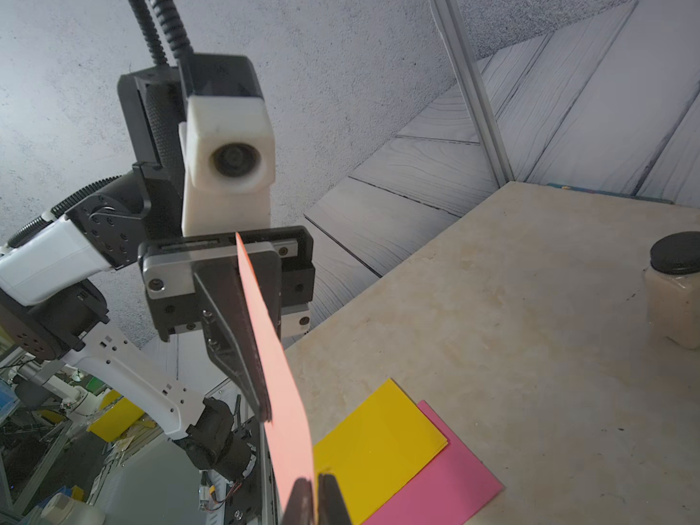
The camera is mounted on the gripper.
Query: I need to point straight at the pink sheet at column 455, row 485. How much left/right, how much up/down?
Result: 15.2 centimeters to the right and 24.7 centimeters down.
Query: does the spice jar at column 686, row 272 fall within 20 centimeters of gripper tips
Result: No.
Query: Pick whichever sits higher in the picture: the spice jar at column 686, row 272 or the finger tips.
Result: The spice jar at column 686, row 272.
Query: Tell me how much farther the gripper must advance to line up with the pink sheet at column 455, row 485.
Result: 17.5 centimeters.
